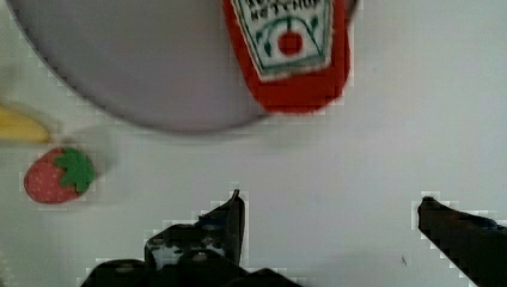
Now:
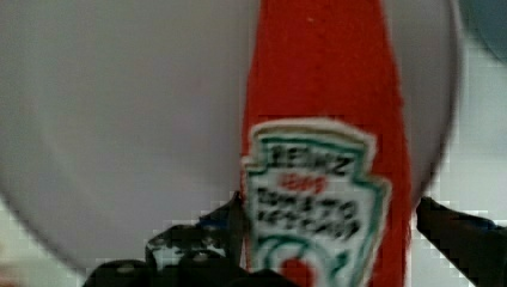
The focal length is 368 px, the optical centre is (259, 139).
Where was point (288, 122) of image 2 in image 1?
out of view
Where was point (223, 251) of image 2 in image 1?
on the gripper
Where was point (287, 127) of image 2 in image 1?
out of view
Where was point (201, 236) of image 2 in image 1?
on the gripper
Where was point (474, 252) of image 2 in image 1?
on the gripper
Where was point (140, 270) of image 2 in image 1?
on the gripper
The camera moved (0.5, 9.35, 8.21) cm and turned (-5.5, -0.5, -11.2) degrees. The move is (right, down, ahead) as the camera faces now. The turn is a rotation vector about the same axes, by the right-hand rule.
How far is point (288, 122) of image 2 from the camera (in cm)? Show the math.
In image 1: out of view, so can't triangulate
Depth by eye ≈ 15.2 cm
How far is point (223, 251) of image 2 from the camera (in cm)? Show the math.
In image 1: it moves with the camera, so can't triangulate
Depth by eye ≈ 10.7 cm
